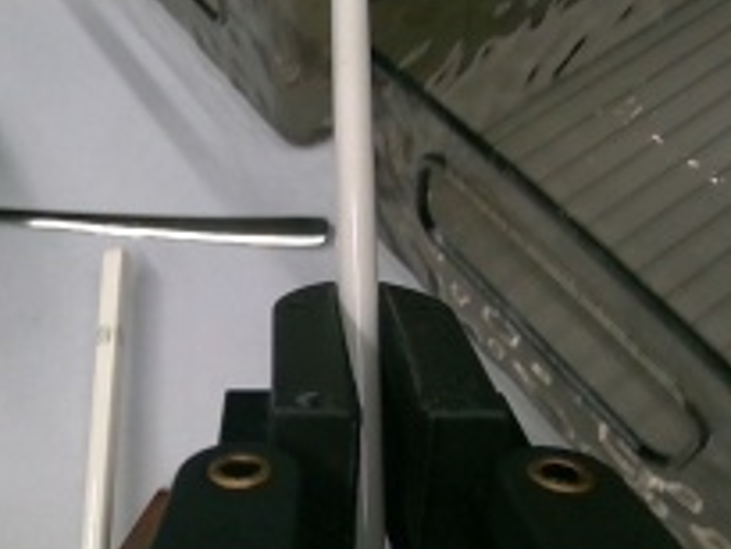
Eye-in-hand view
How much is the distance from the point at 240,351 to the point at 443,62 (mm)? About 100 mm.
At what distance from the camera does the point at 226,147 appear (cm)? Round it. About 26 cm.
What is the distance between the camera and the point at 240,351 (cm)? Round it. About 22 cm.
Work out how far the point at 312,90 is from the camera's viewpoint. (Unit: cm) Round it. About 24 cm.
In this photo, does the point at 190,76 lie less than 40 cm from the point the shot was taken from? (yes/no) Yes.
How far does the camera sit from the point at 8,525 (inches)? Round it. About 8 in.
